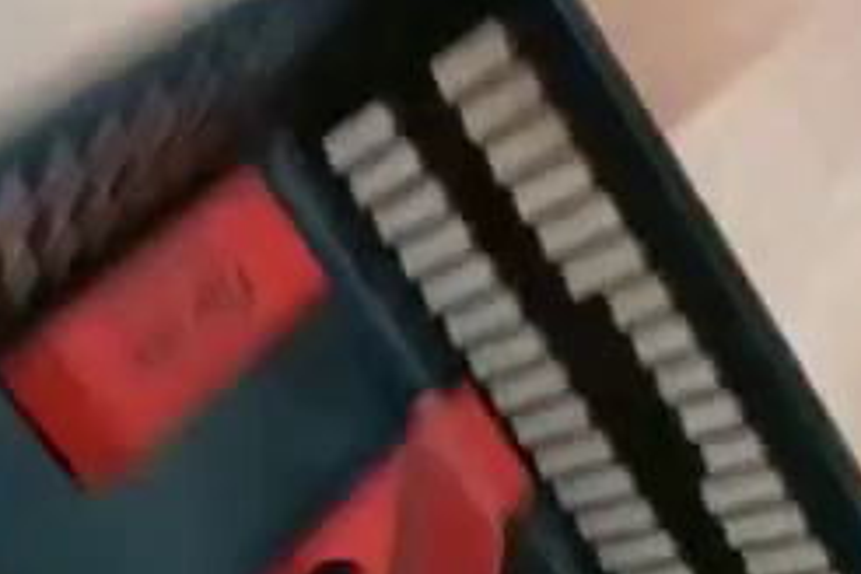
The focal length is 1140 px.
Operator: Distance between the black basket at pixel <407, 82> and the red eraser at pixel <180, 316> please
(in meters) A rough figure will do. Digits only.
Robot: 0.05
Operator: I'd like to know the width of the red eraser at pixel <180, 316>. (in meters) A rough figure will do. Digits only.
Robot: 0.02
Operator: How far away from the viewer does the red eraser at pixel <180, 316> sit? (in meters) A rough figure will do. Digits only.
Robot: 0.16
